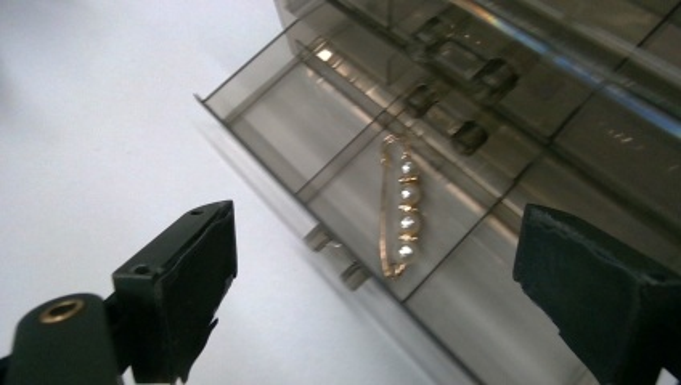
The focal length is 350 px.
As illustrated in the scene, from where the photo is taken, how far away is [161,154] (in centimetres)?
21.2

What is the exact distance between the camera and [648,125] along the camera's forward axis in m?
0.085

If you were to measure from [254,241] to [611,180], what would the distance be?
154mm

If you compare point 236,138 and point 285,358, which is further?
point 236,138

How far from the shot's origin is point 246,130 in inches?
8.26

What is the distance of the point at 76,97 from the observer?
23.7cm

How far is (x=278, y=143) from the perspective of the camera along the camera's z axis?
0.668 feet

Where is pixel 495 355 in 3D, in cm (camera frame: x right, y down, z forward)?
(6.9, 7.2, 15.3)

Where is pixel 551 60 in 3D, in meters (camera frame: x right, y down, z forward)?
(0.057, -0.036, 0.093)

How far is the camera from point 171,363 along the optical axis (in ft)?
0.216

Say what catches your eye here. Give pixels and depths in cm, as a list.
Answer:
- drawer (322, 137): 20.2 cm

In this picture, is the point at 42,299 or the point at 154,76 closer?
the point at 42,299

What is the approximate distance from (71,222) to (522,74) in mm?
242

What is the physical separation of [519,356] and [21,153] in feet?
1.027

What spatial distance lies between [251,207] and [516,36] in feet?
0.482

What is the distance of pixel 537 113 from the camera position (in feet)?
0.351

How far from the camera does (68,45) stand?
255 mm

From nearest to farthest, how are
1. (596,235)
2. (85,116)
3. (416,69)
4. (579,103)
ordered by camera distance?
(596,235) → (579,103) → (416,69) → (85,116)
